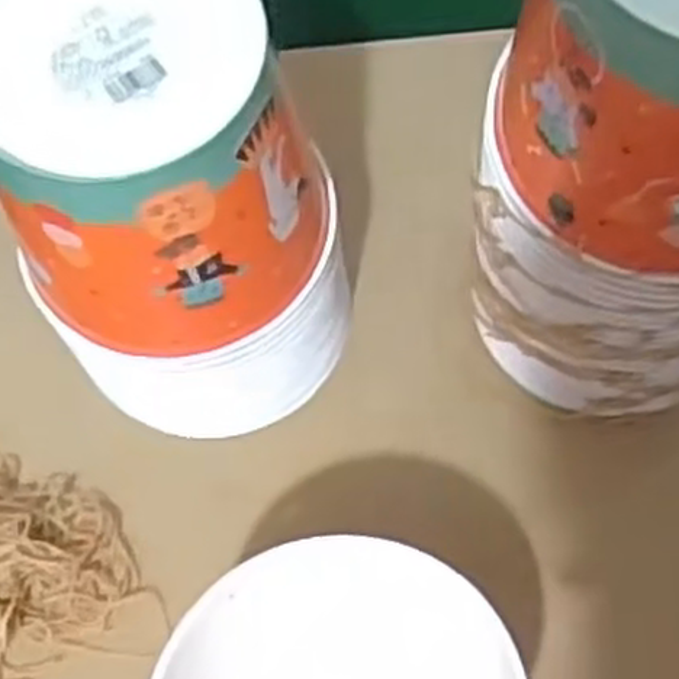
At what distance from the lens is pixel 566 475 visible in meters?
0.65

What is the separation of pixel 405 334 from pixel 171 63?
27.6 cm

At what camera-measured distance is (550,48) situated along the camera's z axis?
420 millimetres

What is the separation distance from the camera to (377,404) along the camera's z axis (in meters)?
0.70

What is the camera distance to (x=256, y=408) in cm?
61.9

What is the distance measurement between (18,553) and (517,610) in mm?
276

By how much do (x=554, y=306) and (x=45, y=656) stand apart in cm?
33.9

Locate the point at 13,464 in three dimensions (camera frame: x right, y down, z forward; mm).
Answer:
(-193, 75, 655)

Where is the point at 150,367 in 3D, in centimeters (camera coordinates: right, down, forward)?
(-10.1, 1.6, 59.4)

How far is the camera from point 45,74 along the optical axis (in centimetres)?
47.2

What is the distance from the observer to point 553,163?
456 millimetres

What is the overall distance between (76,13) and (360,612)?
290 millimetres

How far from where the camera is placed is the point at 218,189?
0.46m

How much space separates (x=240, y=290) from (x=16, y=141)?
12.0 cm

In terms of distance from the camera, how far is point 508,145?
49.4 centimetres

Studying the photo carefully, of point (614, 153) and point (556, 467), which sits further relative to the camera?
point (556, 467)

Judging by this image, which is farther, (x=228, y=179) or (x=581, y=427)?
(x=581, y=427)

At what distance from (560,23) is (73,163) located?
0.647 feet

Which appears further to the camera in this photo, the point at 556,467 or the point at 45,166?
the point at 556,467

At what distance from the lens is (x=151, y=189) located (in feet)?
1.46

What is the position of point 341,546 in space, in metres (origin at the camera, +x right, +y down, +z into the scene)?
(0.001, 0.093, 0.481)
